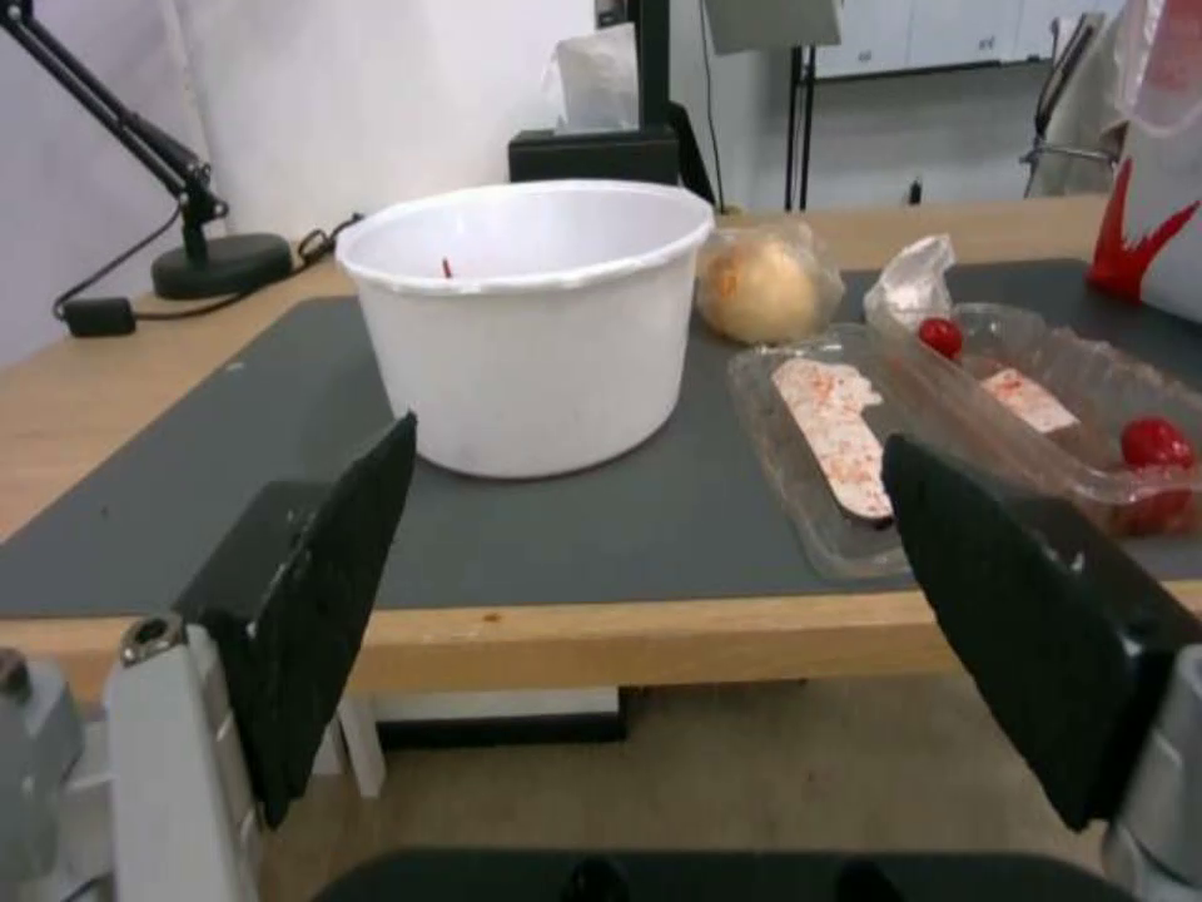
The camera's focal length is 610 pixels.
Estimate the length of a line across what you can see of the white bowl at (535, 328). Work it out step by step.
Physical size ≈ 18.3 cm
Opposite edges: (372, 343), (689, 315)
Size in pixels = √((689 − 372)² + (343 − 315)²) = 318 px
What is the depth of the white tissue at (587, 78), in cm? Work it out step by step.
Physical size ≈ 11.3 cm
Opposite edges: (543, 81), (637, 76)
Size in pixels = √((637 − 543)² + (81 − 76)²) = 94 px
Depth = focal length × physical size / size in pixels = 610 × 11.3 / 94 = 73.3 cm
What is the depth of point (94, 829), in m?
0.068
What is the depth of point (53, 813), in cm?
6.7
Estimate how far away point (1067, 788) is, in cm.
8.2
